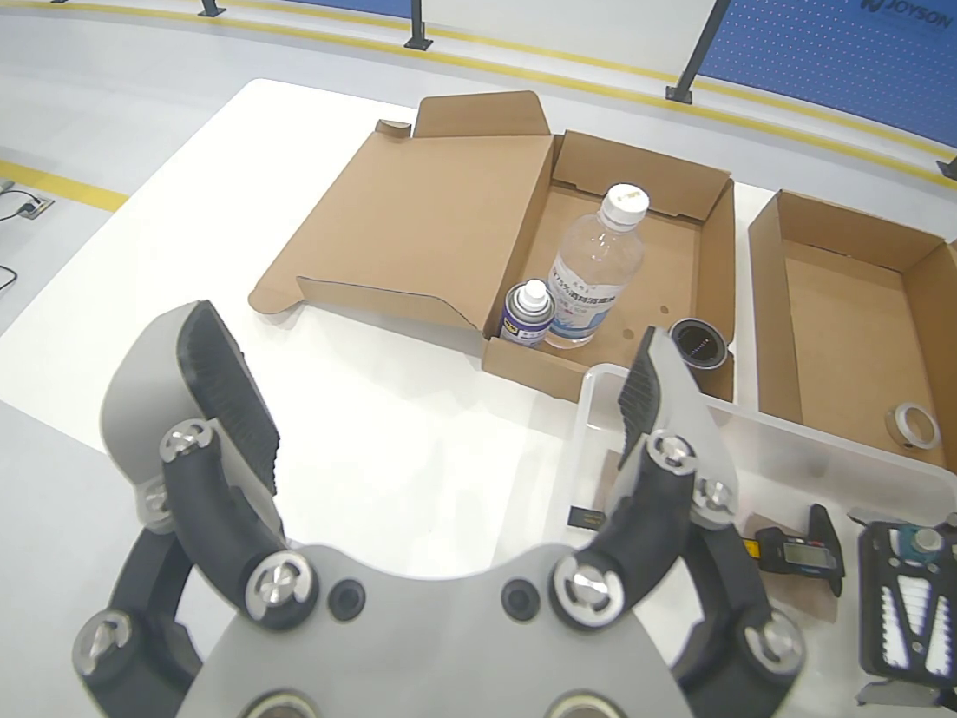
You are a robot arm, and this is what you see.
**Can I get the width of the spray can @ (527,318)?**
4.1 cm

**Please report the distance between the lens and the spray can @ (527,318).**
34.3 cm

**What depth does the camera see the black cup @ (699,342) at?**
36.5 cm

